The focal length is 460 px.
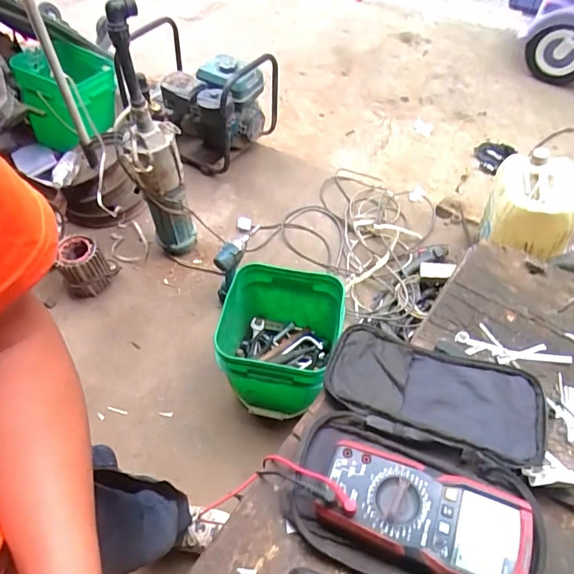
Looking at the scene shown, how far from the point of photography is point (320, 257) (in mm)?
1467

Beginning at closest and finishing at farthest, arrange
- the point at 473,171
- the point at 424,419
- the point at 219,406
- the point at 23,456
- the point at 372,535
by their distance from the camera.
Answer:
the point at 23,456
the point at 372,535
the point at 424,419
the point at 219,406
the point at 473,171

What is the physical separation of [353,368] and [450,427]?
110mm

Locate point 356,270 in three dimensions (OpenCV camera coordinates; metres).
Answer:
(0.214, -0.050, 1.427)

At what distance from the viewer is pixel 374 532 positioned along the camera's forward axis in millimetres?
389

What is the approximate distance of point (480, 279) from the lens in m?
0.546

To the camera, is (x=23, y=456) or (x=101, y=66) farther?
(x=101, y=66)

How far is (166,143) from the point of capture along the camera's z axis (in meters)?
1.039

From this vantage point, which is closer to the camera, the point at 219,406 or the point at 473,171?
the point at 219,406

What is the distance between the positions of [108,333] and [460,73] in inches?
60.64

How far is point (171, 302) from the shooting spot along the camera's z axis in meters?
1.387

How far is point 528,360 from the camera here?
19.65 inches

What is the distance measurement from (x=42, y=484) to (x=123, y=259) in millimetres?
1185

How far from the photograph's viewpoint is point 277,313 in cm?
124.6

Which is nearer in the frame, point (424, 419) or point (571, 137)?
point (424, 419)

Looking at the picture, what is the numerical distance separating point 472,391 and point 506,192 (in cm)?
79.3

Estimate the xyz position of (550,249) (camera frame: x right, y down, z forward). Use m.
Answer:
(0.632, -0.090, 1.110)

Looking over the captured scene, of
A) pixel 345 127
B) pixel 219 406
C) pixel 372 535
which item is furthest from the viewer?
pixel 345 127

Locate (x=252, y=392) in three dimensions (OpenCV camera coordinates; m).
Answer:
(-0.085, 0.262, 1.144)

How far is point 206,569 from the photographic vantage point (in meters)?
0.407

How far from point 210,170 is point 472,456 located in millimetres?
1364

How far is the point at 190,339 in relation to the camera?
1337mm

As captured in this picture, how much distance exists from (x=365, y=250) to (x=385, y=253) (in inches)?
2.42
